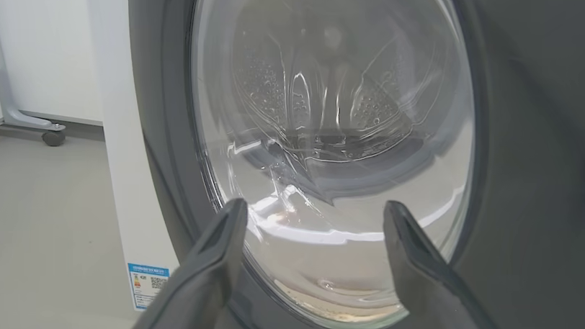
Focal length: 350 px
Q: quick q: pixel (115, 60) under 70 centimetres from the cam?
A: Yes
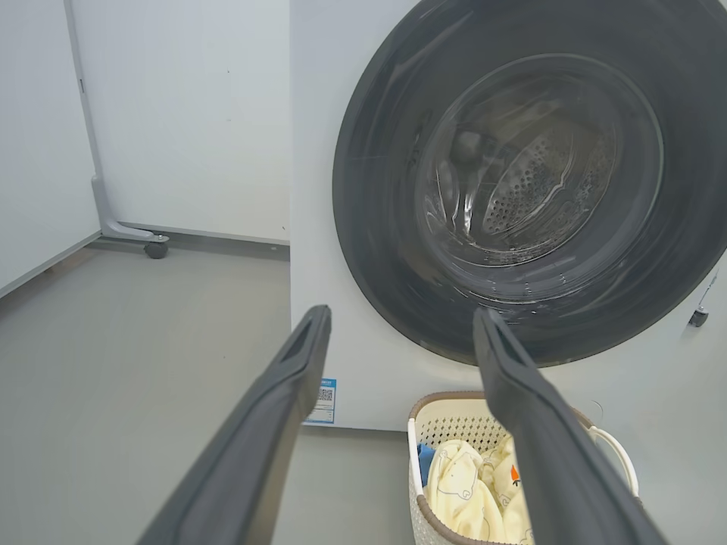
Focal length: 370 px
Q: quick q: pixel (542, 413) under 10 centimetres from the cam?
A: Yes
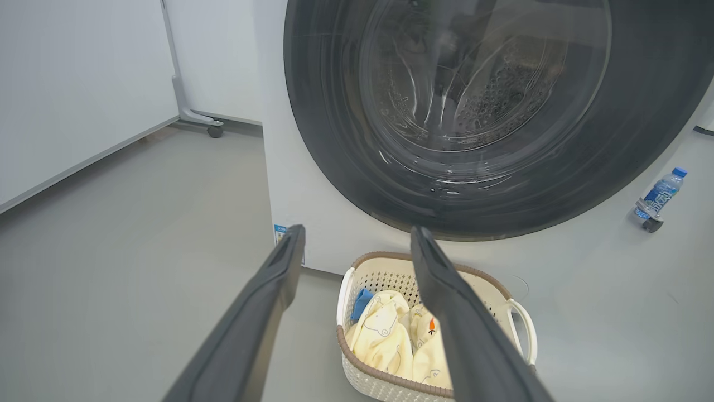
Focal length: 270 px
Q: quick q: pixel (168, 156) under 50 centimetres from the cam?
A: No
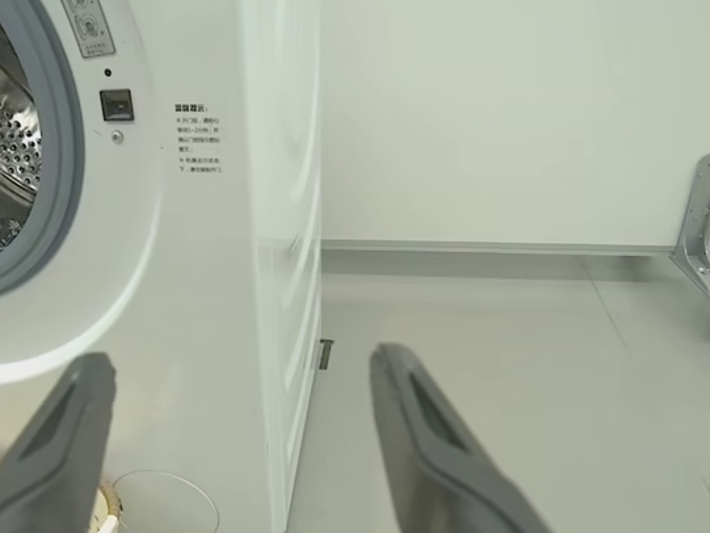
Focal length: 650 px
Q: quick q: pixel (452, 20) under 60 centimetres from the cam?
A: No
